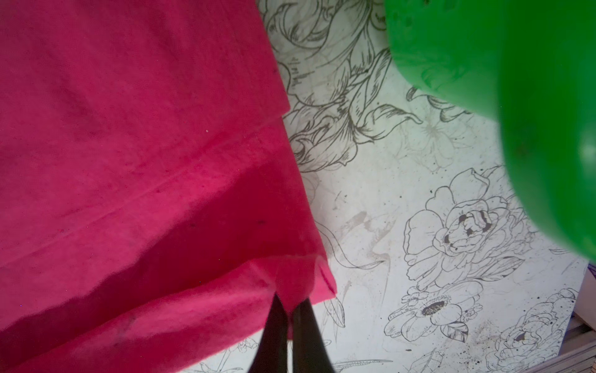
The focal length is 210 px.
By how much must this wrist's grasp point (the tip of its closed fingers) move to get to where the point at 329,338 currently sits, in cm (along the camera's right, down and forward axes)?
(3.3, 8.1, 9.6)

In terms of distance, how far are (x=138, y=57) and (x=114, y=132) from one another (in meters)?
0.033

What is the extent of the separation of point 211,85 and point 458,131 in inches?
5.93

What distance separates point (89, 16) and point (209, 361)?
0.727 ft

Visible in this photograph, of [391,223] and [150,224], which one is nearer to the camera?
[150,224]

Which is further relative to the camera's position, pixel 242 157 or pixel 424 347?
pixel 424 347

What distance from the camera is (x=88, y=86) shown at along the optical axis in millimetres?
88

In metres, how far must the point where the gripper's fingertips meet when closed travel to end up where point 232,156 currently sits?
0.074

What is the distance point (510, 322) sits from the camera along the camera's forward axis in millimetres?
231

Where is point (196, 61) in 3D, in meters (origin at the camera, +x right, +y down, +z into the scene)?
(-0.043, -0.050, 0.093)

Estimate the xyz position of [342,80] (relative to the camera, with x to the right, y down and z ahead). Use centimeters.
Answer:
(2.7, -5.2, 11.3)

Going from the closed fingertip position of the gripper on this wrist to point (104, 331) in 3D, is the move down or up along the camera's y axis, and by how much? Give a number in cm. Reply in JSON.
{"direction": "down", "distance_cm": 3.5}

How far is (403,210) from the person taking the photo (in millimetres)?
151

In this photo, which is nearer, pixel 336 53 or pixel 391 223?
pixel 336 53

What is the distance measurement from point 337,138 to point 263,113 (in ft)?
0.152

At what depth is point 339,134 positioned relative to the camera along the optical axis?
0.124 meters

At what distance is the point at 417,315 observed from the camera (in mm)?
200

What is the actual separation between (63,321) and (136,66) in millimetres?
148

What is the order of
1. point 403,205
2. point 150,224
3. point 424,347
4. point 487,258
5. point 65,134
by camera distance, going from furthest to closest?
point 424,347
point 487,258
point 403,205
point 150,224
point 65,134

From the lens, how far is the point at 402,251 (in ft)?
0.545

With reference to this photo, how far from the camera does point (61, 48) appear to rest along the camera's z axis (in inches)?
3.24

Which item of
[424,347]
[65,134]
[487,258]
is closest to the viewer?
[65,134]

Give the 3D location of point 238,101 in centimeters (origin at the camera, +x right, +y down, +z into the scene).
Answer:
(-2.6, -3.7, 10.1)

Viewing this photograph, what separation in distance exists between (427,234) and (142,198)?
0.193 metres

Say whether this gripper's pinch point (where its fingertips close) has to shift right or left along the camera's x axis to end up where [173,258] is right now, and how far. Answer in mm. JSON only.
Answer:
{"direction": "left", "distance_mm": 72}

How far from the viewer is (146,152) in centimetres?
9.9

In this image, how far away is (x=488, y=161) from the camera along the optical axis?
0.148 metres
